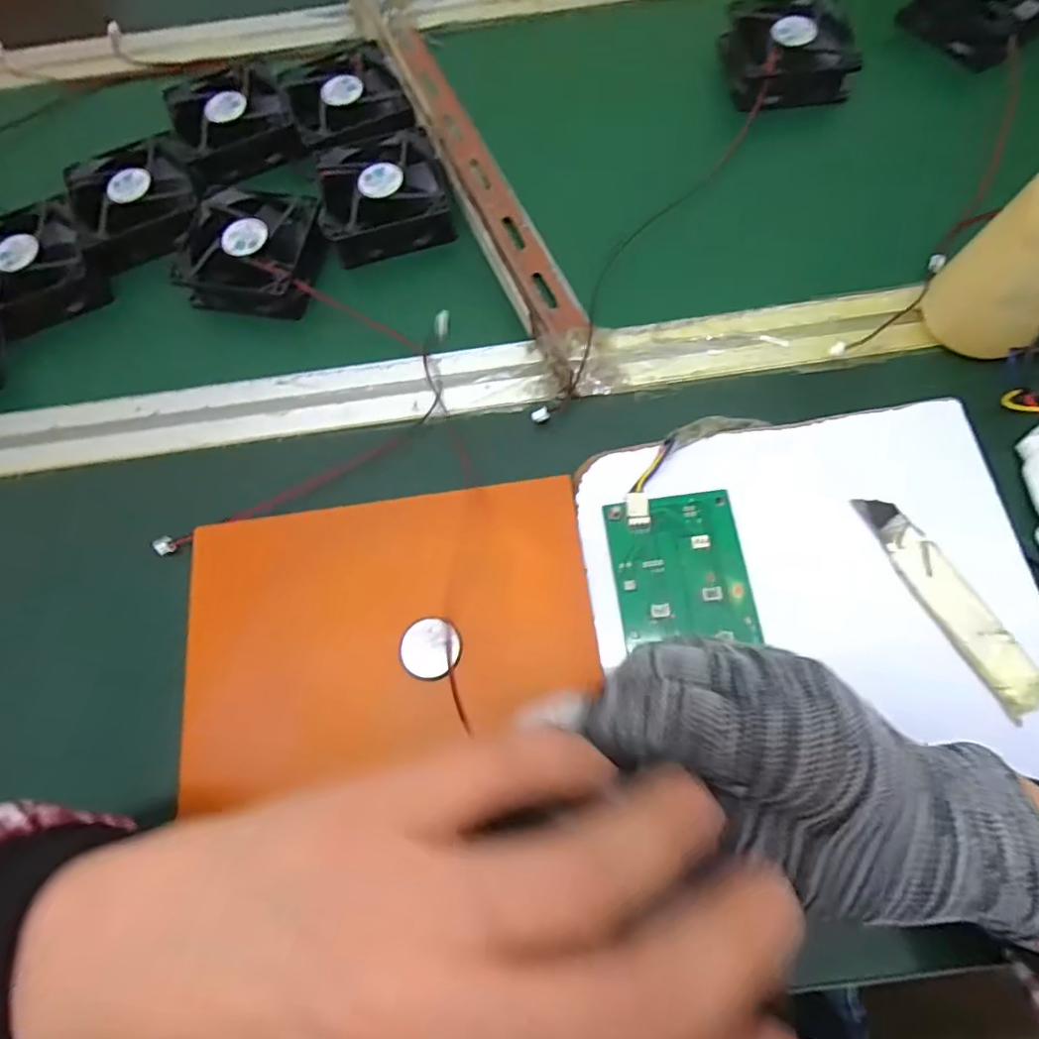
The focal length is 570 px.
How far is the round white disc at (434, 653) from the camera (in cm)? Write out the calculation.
Opposite edges: (431, 617), (430, 682)
True size ~ 3.1 cm
Size in the image = sqrt((431 - 430)**2 + (682 - 617)**2) = 65 px
Distance from the camera = focal length * true size / size in the image = 570 * 3.1 / 65 = 27.2 cm
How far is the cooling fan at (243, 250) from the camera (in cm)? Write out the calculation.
Opposite edges: (176, 253), (325, 253)
True size ~ 9.8 cm
Size in the image = 325 - 176 = 149 px
Distance from the camera = focal length * true size / size in the image = 570 * 9.8 / 149 = 37.5 cm
